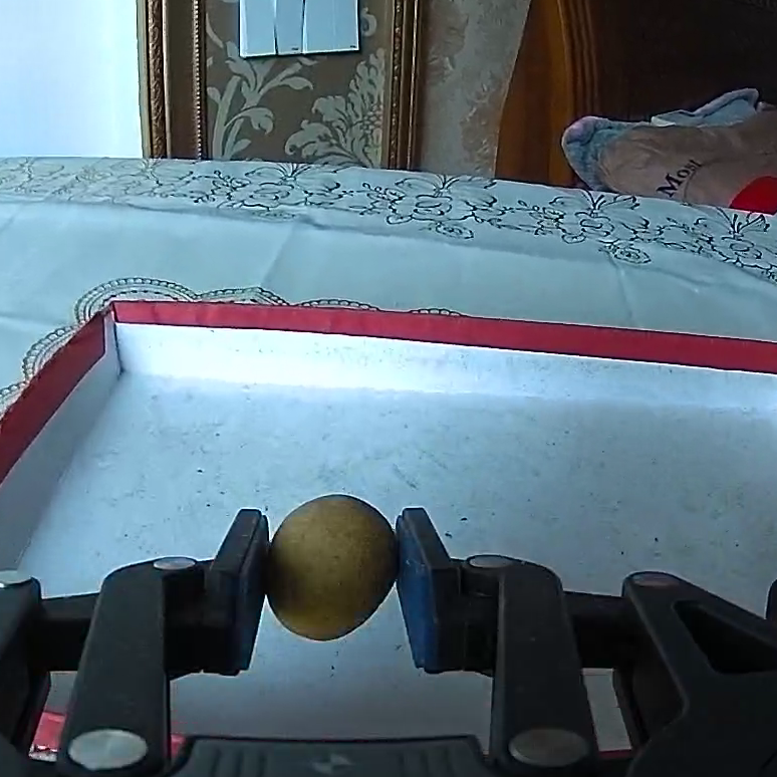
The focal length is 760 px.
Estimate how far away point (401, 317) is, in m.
0.309
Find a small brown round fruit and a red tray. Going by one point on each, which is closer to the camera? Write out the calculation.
Small brown round fruit: at (329, 566), depth ~ 13.5 cm
Red tray: at (8, 424), depth ~ 24.1 cm
Comparison: 13.5 < 24.1
Closer to the camera: small brown round fruit
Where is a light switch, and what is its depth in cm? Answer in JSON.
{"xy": [292, 20], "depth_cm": 88.9}
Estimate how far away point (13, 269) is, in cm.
42.5
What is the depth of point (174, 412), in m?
0.302
